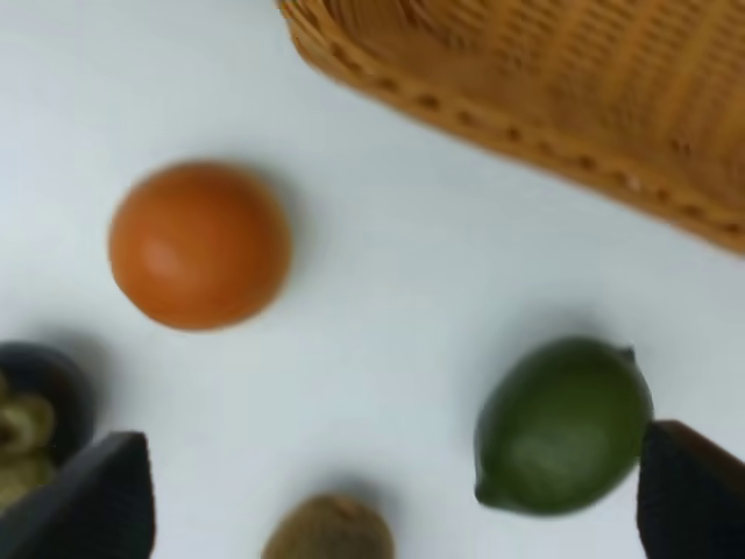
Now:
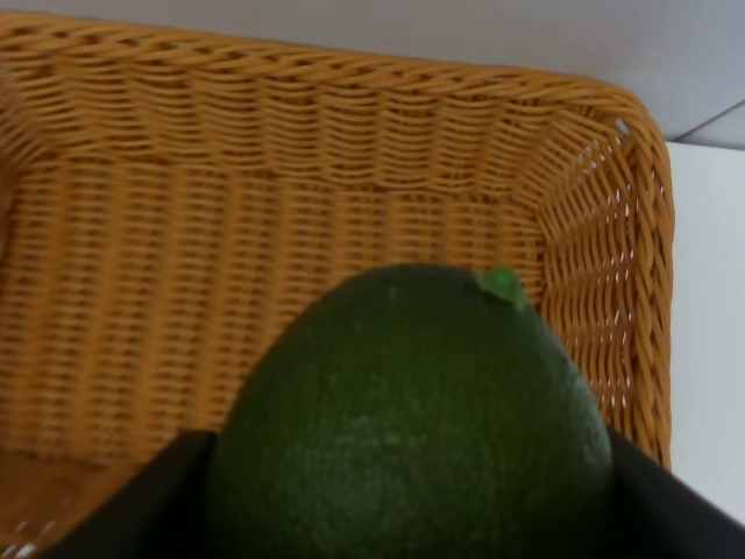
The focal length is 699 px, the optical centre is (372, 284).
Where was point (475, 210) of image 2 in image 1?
out of view
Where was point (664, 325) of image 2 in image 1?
out of view
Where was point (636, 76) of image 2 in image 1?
out of view
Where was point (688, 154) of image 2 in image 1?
out of view
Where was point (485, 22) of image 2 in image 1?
out of view
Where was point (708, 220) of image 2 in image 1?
out of view
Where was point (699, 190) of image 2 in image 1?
out of view
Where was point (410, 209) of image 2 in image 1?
out of view
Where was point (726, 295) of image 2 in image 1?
out of view
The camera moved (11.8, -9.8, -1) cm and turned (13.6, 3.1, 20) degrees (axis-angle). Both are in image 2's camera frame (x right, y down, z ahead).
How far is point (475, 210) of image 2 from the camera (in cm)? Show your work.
In image 1: out of view, so can't triangulate
Depth: about 35.9 cm
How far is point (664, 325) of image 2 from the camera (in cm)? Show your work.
In image 1: out of view, so can't triangulate
Depth: about 28.5 cm
